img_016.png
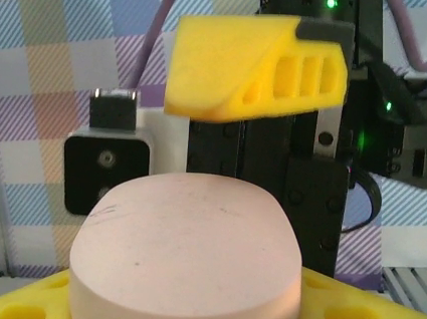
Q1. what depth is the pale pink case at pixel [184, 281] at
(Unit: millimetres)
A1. 56

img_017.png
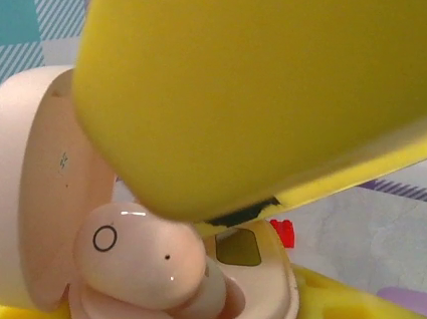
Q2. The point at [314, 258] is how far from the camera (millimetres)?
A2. 483

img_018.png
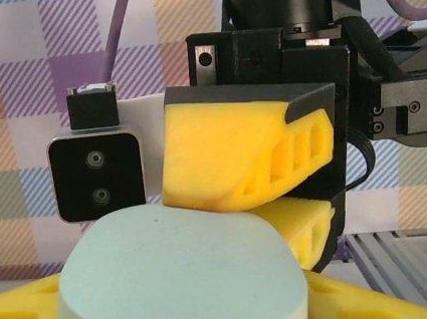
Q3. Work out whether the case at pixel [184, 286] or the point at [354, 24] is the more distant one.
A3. point at [354, 24]

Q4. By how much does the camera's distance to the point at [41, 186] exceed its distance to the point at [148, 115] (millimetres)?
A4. 466

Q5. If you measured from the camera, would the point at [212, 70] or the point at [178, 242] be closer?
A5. point at [178, 242]

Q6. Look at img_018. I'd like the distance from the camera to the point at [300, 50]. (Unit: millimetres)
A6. 145

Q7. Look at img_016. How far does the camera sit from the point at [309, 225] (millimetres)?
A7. 167

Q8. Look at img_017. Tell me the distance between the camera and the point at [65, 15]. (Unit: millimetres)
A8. 581

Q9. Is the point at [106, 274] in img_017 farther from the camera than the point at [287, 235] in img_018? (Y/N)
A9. N

